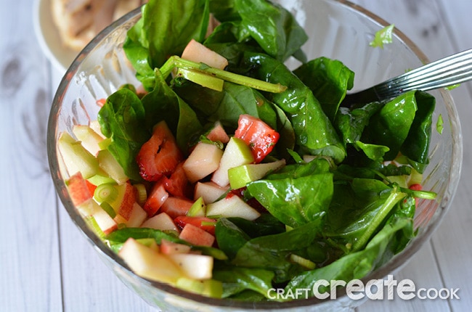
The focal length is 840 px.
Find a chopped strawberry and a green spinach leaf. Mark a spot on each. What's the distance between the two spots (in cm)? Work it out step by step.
Chopped strawberry: pixel (159, 154), depth ≈ 43.9 cm
Green spinach leaf: pixel (124, 128), depth ≈ 43.3 cm
Difference across the image ≈ 2.2 cm
Depth difference = 43.9 - 43.3 = 0.6 cm
Distance = √(difference across the image² + depth difference²) = √(2.2² + 0.6²) = 2.3 cm
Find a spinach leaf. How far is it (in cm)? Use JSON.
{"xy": [362, 257], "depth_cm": 37.3}
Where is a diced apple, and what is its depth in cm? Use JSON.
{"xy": [149, 263], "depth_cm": 36.6}
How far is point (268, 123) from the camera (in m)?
0.443
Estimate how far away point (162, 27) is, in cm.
46.9
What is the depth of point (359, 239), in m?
0.406
